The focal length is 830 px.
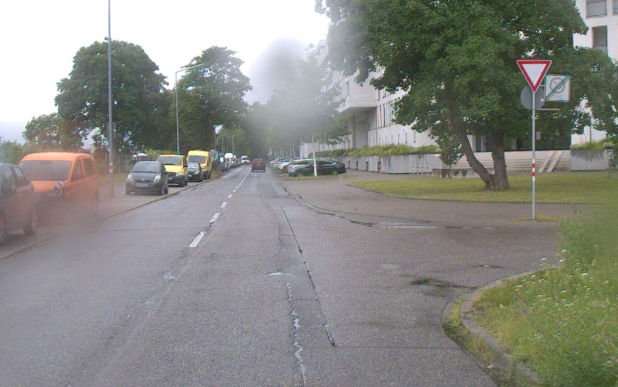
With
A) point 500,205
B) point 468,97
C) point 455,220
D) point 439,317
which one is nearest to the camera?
point 439,317

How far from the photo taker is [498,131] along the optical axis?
3159 centimetres

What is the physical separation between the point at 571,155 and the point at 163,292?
51045mm

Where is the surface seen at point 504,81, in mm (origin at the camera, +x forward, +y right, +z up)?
(28570, 6716, 3673)

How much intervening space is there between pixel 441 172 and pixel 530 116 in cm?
2002

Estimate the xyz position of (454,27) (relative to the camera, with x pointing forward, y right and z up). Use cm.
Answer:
(2870, 506, 547)

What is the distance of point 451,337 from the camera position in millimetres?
7414

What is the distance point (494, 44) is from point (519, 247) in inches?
619

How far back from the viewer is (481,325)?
7745 millimetres

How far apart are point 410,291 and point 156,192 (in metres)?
29.2

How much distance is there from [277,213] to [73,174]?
6.07 m

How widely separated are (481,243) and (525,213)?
5977mm

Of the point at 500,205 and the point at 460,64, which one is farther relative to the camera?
the point at 460,64

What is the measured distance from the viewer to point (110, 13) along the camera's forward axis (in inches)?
1403

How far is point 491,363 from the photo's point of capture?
21.9ft

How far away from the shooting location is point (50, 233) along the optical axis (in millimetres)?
18419

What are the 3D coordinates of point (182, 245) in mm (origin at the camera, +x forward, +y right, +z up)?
(15019, -2306, -912)

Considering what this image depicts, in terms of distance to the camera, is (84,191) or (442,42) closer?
(84,191)

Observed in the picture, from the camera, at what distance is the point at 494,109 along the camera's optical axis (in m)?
27.2

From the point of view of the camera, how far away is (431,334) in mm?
7471

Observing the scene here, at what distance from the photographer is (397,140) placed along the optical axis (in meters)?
78.7

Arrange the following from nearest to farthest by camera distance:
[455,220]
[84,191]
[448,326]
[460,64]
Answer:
1. [448,326]
2. [455,220]
3. [84,191]
4. [460,64]

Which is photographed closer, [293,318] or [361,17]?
[293,318]
